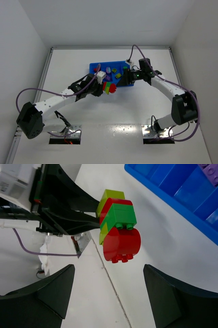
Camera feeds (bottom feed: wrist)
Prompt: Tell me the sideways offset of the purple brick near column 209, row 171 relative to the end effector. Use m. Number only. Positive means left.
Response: -0.153

